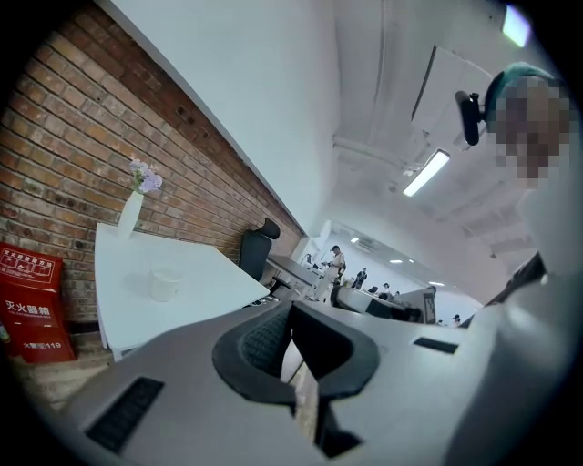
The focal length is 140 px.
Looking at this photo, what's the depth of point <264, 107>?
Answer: 2.2 ft
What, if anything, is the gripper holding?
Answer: The gripper doesn't appear to be holding anything.
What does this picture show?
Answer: A wide-angle, tilted view from a gripper in a bright office-like room, with a brick wall, a white table holding a vase of flowers, and people and desks in the background.
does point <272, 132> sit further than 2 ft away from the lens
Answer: yes
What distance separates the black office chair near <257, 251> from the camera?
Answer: 4.7 ft
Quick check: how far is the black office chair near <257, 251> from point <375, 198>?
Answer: 10.9 ft
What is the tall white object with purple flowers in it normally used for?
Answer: Holding and displaying flowers
